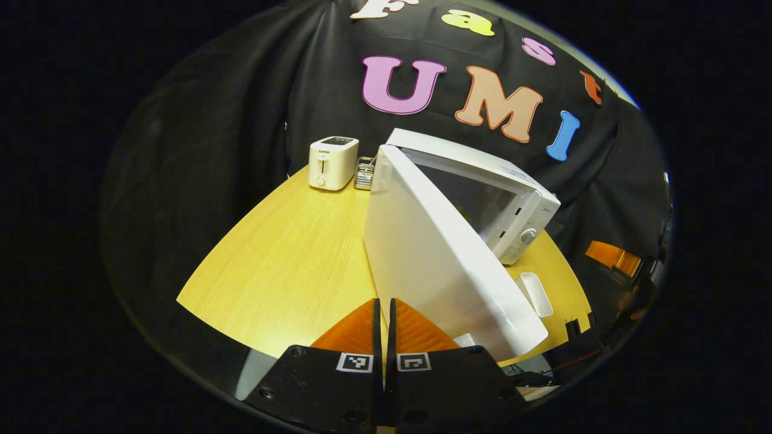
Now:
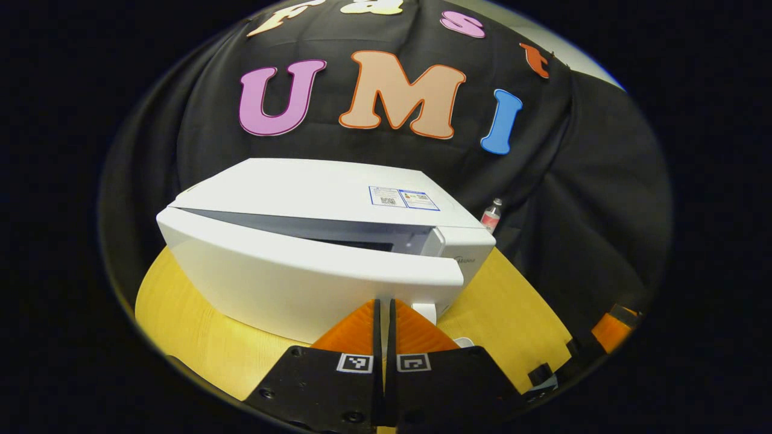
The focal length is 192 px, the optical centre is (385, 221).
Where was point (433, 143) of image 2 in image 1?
[514, 144]
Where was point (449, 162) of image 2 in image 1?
[523, 160]
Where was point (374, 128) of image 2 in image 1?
[477, 125]
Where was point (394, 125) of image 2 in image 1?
[491, 126]
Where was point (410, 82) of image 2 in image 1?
[506, 97]
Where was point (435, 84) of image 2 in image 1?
[522, 101]
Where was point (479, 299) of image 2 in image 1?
[536, 258]
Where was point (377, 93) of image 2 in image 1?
[483, 101]
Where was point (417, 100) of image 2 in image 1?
[509, 111]
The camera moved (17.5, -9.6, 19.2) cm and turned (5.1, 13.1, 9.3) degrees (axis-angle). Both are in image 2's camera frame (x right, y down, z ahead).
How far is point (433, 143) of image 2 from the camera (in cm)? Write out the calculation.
In image 1: (514, 144)
Lens distortion: too large to triangulate
Depth by eye ≈ 53.2 cm
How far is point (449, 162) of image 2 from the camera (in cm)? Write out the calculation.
In image 1: (523, 160)
Lens distortion: too large to triangulate
Depth by eye ≈ 56.5 cm
